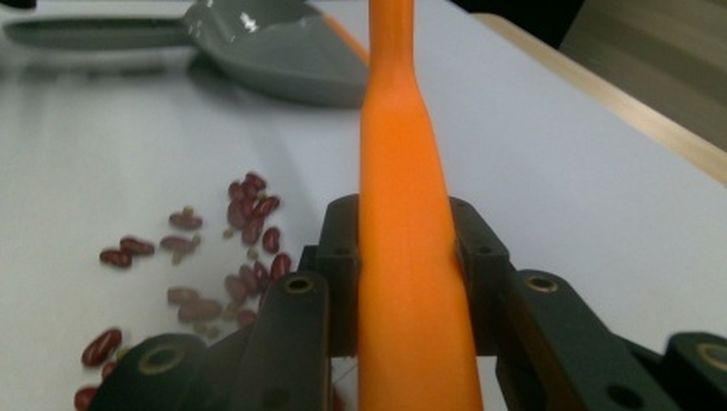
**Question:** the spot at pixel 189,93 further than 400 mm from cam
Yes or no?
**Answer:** no

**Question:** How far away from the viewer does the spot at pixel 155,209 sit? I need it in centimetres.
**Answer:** approximately 18.9 cm

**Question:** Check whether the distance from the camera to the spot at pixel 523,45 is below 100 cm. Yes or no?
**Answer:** yes

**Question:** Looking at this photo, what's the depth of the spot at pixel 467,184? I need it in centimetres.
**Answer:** approximately 23.1 cm

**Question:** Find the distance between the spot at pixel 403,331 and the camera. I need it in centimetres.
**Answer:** approximately 6.9 cm

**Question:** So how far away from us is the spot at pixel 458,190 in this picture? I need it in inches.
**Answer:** approximately 8.9 in

